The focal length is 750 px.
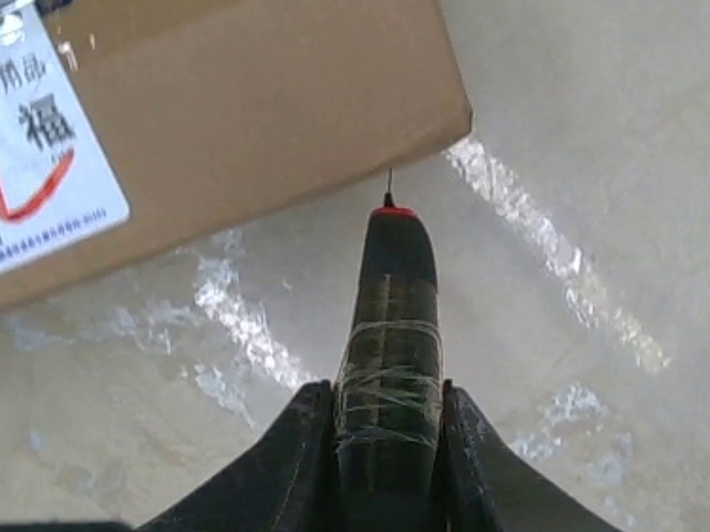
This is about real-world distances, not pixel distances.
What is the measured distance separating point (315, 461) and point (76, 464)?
0.807ft

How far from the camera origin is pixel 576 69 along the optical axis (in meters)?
0.28

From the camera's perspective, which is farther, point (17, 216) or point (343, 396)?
point (17, 216)

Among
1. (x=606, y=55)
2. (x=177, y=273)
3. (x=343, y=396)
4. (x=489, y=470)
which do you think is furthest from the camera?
(x=177, y=273)

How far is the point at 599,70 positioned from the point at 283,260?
14.1cm

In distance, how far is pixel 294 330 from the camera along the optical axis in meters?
0.30

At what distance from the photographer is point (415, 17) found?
0.19 metres

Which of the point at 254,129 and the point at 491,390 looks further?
the point at 491,390

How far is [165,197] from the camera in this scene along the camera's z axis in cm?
20.5

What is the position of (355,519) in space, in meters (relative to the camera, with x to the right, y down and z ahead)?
(0.000, 0.036, 0.104)

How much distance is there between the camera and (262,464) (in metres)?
0.10

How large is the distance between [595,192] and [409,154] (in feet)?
0.39

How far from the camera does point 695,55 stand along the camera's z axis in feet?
0.91

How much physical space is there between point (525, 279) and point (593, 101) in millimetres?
73

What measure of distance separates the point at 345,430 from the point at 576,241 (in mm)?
195

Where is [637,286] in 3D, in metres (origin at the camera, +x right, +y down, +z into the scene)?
(0.112, 0.008, 0.290)

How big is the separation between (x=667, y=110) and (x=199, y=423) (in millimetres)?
224

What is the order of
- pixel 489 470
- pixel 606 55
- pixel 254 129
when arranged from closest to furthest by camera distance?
pixel 489 470 → pixel 254 129 → pixel 606 55

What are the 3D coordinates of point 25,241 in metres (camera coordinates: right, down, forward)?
(-0.090, -0.007, 0.208)

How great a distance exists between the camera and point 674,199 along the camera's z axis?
28.5cm

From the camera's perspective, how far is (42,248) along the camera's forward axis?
20.9cm

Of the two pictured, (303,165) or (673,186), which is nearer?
(303,165)

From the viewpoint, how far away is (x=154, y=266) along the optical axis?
302 millimetres
